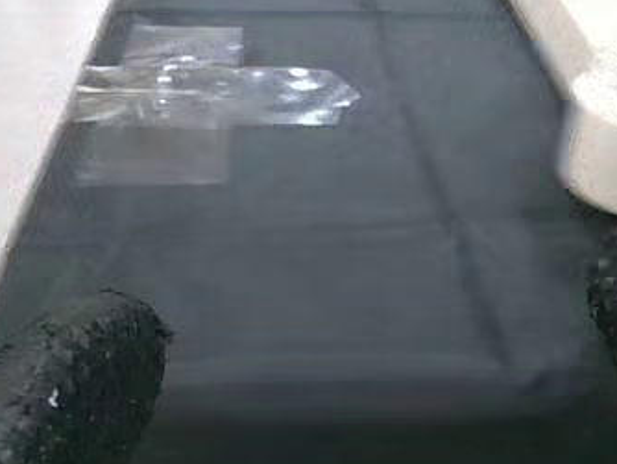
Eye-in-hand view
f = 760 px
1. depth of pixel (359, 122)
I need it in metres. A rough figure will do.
0.30 m
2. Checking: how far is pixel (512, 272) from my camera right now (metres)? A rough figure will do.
0.23 m
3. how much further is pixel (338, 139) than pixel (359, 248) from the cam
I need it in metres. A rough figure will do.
0.06 m
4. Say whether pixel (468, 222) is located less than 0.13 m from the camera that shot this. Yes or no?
no
